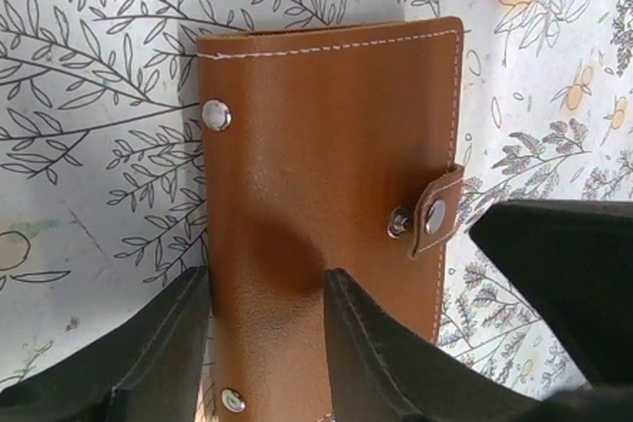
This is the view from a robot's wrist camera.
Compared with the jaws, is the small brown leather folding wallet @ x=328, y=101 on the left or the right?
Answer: Right.
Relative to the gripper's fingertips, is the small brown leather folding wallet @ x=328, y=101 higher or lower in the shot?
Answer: Higher.
